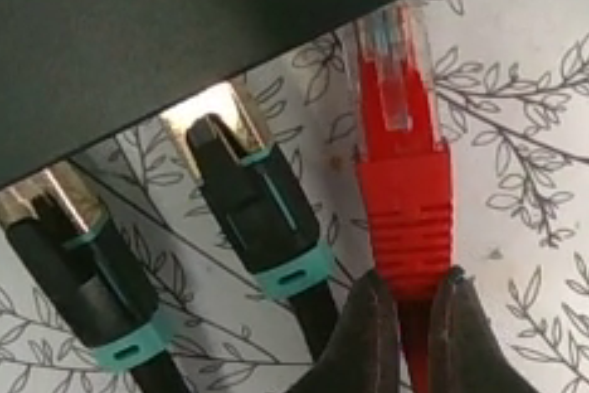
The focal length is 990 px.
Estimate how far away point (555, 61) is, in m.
0.15
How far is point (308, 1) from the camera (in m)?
0.12
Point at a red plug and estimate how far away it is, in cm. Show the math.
Position in the image: (403, 165)
Edges: (368, 216), (450, 206)
Size in the image = √((450 - 368)² + (216 - 206)²) = 83 px
Physical size ≈ 1.1 cm
Depth = focal length · physical size / size in the image = 990 · 1.1 / 83 = 13.1 cm
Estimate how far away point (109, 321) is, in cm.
14.5
